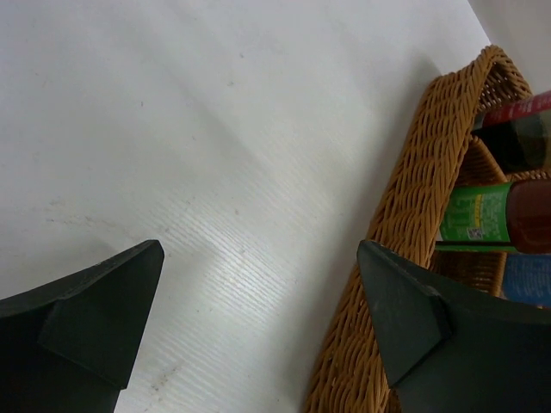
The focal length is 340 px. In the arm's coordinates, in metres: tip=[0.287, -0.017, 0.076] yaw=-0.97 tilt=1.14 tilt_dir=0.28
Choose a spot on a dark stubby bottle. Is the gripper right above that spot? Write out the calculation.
Dark stubby bottle: pixel (515, 131)
Spot straight below the gripper: (200, 253)
Gap right in the image: about 0.240 m
Gap up in the image: about 0.102 m
Image right, in the arm's axes = (cos(yaw), sin(yaw)) = (cos(-0.97), sin(-0.97)) = (0.565, -0.825)
Image up, in the arm's axes = (-sin(yaw), cos(yaw)) = (0.825, 0.565)
Move = gap right * image right + gap up * image up = 0.240 * (0.565, -0.825) + 0.102 * (0.825, 0.565) = (0.220, -0.140) m
Target = tip + move = (0.287, -0.017) + (0.220, -0.140) = (0.507, -0.157) m
Distance to move = sqrt(0.220^2 + (-0.140)^2) = 0.261 m
Lined up (within 0.02 m)? 0.261 >= 0.02, so no
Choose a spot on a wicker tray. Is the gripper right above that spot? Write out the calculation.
Wicker tray: pixel (442, 158)
Spot straight below the gripper: (200, 253)
Gap right in the image: about 0.170 m
Gap up in the image: about 0.073 m
Image right, in the arm's axes = (cos(yaw), sin(yaw)) = (cos(-0.97), sin(-0.97)) = (0.565, -0.825)
Image up, in the arm's axes = (-sin(yaw), cos(yaw)) = (0.825, 0.565)
Move = gap right * image right + gap up * image up = 0.170 * (0.565, -0.825) + 0.073 * (0.825, 0.565) = (0.156, -0.099) m
Target = tip + move = (0.287, -0.017) + (0.156, -0.099) = (0.443, -0.116) m
Distance to move = sqrt(0.156^2 + (-0.099)^2) = 0.185 m
Lined up (within 0.02 m)? 0.185 >= 0.02, so no
